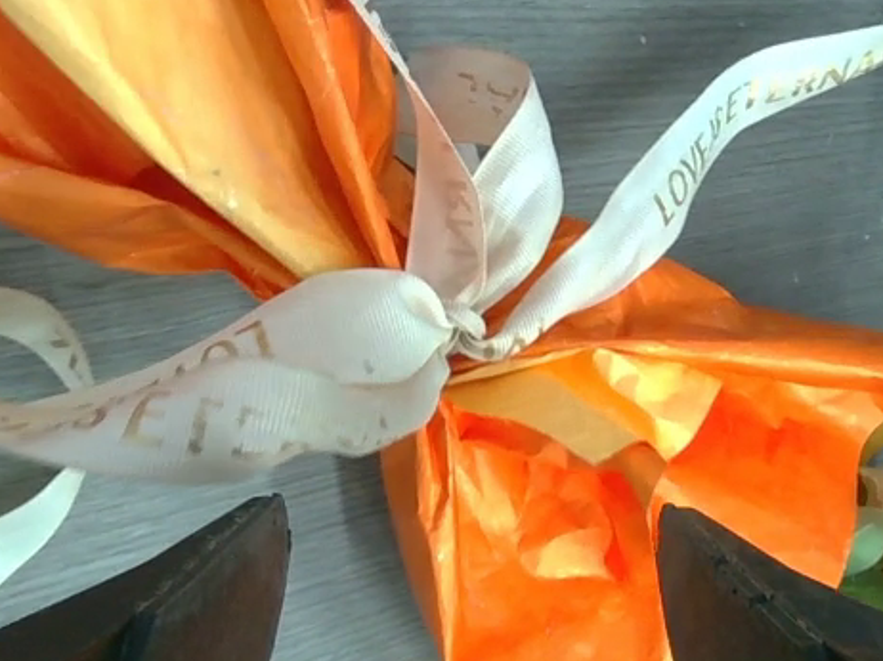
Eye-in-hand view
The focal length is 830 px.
If this photo were flipped left-to-right, on which side would the orange paper @ (136, 102) appear, left or right?
1. left
2. right
2
If you faced the camera, which of your ears, right or left, would be farther from the orange paper @ (136, 102)?
1. left
2. right
1
